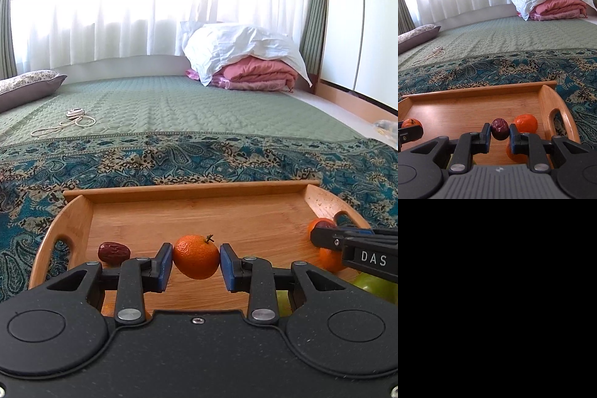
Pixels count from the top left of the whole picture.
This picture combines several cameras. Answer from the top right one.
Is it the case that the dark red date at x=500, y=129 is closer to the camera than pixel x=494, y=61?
yes

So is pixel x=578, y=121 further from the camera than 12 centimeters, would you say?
yes

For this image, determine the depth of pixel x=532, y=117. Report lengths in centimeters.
19.7 centimeters

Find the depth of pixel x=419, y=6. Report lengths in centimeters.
123.9 centimeters

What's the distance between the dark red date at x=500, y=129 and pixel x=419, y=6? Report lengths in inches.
72.1 inches

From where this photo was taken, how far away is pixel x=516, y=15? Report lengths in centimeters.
133.3 centimeters

